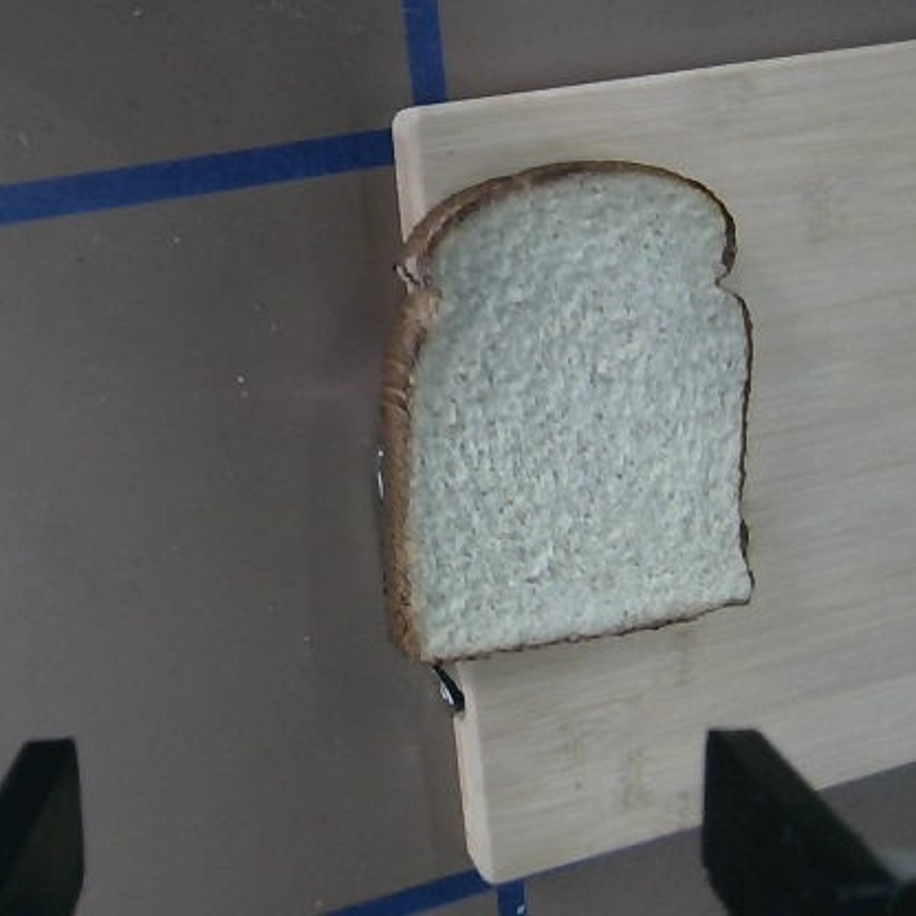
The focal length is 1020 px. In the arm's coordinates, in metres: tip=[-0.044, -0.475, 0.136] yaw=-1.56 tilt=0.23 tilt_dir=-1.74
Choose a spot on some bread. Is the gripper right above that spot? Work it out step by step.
Bread: pixel (564, 371)
Where the gripper would land: (243, 518)
Error right in the picture ≈ 0.089 m
Error up in the picture ≈ 0.042 m
Picture right, in the arm's axes = (cos(yaw), sin(yaw)) = (cos(-1.56), sin(-1.56)) = (0.011, -1.000)
Picture up, in the arm's axes = (-sin(yaw), cos(yaw)) = (1.000, 0.011)
Move = error right × picture right + error up × picture up = 0.089 × (0.011, -1.000) + 0.042 × (1.000, 0.011) = (0.043, -0.089) m
Goal = tip + move = (-0.044, -0.475) + (0.043, -0.089) = (-0.001, -0.564) m
Distance to move = √(0.043² + (-0.089)²) = 0.099 m
Lined up (within 0.02 m)? 0.099 ≥ 0.02, so no
